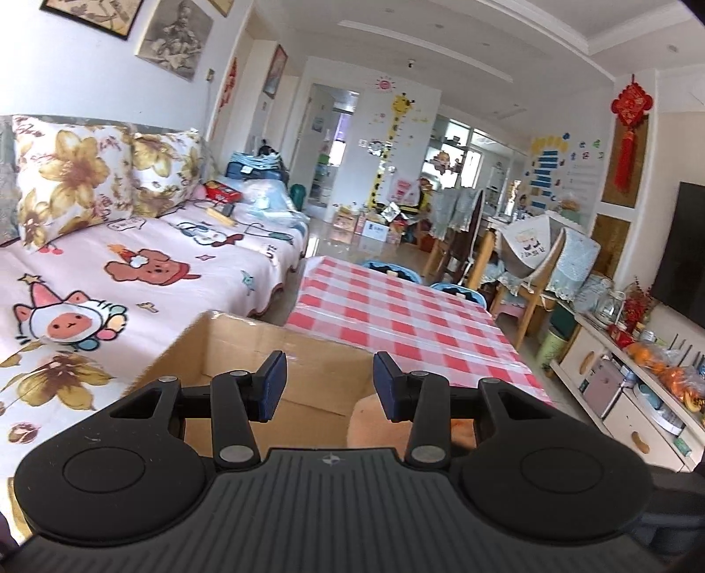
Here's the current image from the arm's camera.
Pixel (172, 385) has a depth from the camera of 0.09 m.
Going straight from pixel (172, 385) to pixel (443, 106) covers 4.41 m.
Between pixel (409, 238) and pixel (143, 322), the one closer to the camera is pixel (143, 322).
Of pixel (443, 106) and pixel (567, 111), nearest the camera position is pixel (567, 111).
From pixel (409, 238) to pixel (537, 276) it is 2.26 m.
